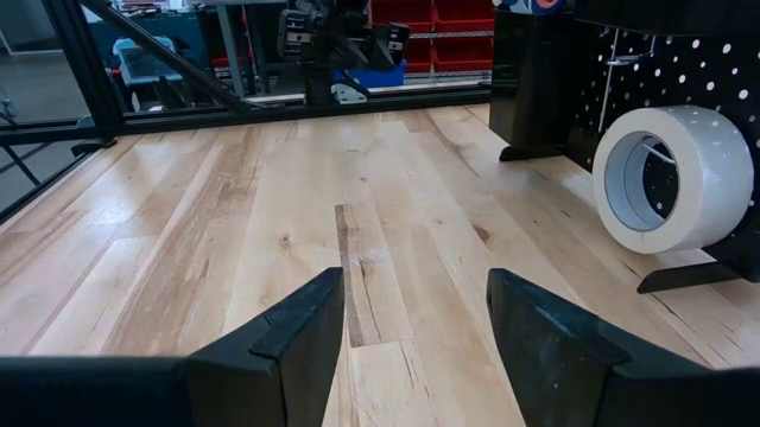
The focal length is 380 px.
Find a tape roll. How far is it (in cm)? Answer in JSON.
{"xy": [701, 136], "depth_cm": 25.6}
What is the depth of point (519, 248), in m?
0.344
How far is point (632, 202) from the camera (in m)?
0.339
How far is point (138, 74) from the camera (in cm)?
233.8
